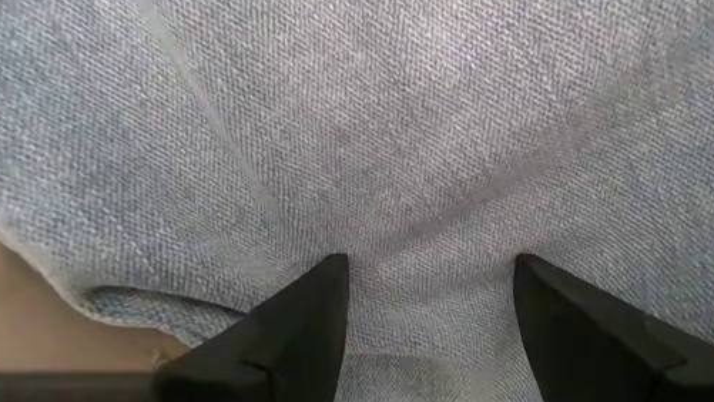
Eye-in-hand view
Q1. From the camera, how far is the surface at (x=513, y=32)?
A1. Maybe 8.6 cm.

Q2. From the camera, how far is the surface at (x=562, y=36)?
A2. Maybe 8.5 cm.

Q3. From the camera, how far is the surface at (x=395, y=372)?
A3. Maybe 12.1 cm.

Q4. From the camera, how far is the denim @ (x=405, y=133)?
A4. Maybe 9.5 cm.

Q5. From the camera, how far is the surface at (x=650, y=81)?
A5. Maybe 8.7 cm.

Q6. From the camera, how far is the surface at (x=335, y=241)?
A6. Maybe 10.7 cm.

